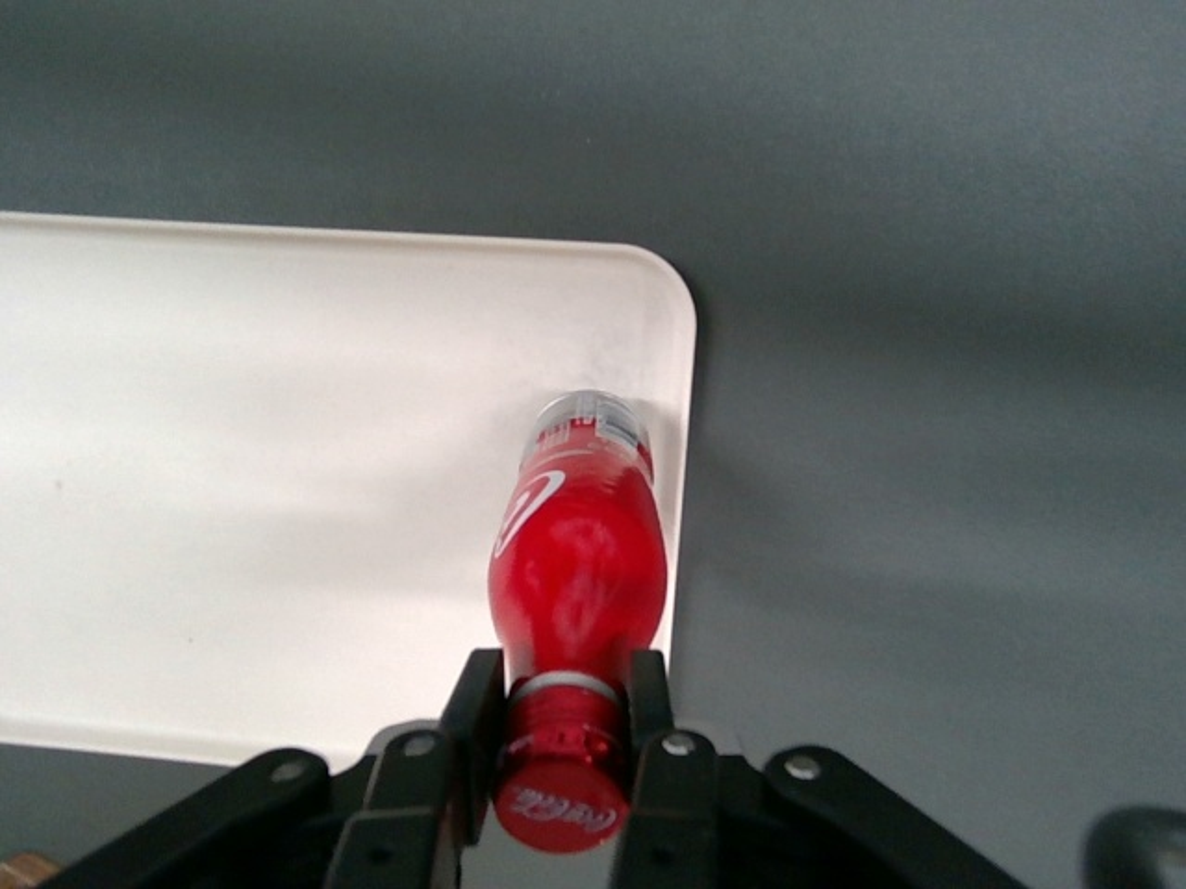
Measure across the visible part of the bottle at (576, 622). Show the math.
Real size ~ 4.1 cm
Endpoints: (493, 622), (658, 622)
Apparent size = 658 - 493 = 165 px
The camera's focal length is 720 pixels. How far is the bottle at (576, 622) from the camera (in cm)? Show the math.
Depth = focal length * real size / apparent size = 720 * 4.1 / 165 = 17.9 cm
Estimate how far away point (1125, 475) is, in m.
0.318
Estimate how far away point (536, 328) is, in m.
0.322
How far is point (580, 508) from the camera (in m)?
0.190
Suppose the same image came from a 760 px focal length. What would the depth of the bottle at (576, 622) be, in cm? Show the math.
Depth = focal length * real size / apparent size = 760 * 4.1 / 165 = 18.9 cm
